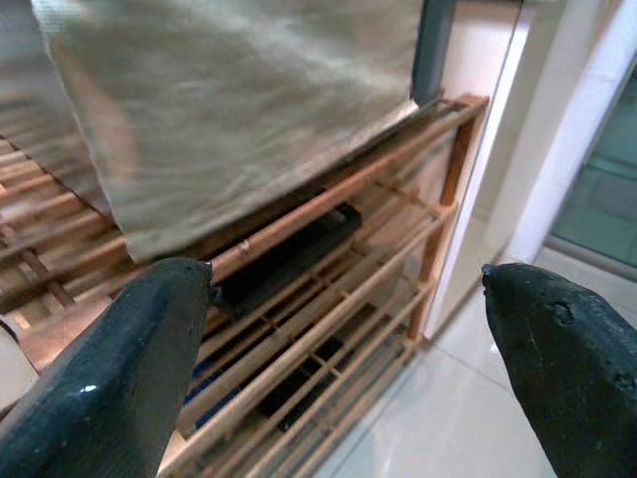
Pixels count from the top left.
Input: camera distance: the spot at pixel (315, 115) less than the spot at pixel (229, 358)? Format: JSON
Output: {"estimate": true}
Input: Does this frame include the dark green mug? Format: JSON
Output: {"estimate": false}
Input: What's the straight distance from the wooden rack at (365, 290) over to the spot at pixel (234, 376), in cm? No need to be exact. Format: JSON
Output: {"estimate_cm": 24}
Input: Range to the spot at pixel (460, 64), in cm? No need to be exact. Format: JSON
Output: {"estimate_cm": 58}
